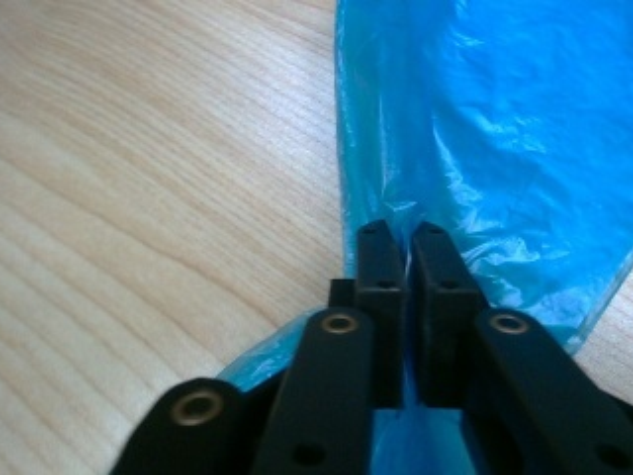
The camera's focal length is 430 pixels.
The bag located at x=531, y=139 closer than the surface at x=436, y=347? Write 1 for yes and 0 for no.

0

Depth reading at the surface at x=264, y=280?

116 mm, roughly.

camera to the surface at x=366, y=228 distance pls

96 mm or so.

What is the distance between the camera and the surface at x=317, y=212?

That's 119 mm.

